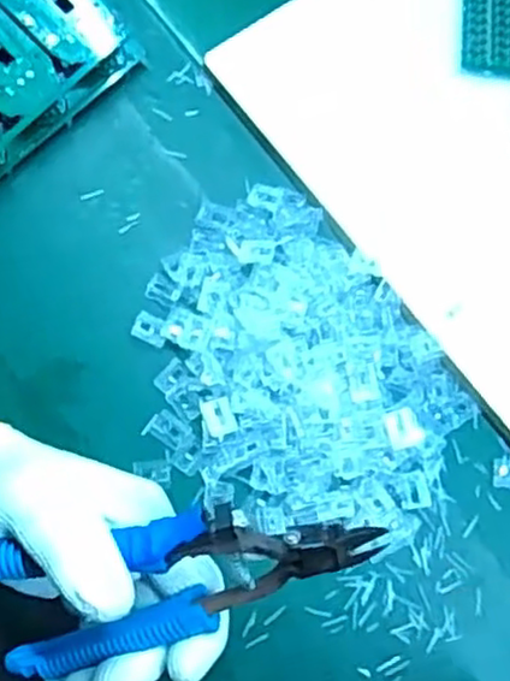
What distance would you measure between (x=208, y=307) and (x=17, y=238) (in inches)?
4.75

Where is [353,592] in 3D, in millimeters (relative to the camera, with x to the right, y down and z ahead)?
(52, 136, 442)

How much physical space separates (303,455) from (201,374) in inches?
2.84

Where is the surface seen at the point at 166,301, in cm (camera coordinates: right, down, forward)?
(-5.1, -2.2, 46.8)

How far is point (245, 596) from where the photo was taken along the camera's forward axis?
354 mm

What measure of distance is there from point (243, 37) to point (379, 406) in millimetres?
239

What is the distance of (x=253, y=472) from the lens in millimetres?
445

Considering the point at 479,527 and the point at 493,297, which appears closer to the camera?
the point at 479,527

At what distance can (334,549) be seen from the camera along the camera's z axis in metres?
0.339

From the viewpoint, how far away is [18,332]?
18.14 inches

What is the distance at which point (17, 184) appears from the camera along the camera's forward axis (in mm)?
480

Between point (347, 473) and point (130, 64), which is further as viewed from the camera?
point (130, 64)

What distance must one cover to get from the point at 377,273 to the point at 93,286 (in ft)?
0.535

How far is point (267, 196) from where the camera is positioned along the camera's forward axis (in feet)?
1.600

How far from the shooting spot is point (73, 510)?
0.333m

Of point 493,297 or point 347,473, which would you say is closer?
point 347,473

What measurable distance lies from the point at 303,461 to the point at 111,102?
0.245 meters

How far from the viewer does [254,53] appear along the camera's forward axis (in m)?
0.505

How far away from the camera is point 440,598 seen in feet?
1.466

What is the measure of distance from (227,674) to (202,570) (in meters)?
0.090

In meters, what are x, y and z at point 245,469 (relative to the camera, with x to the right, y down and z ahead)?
(-0.005, 0.071, 0.446)
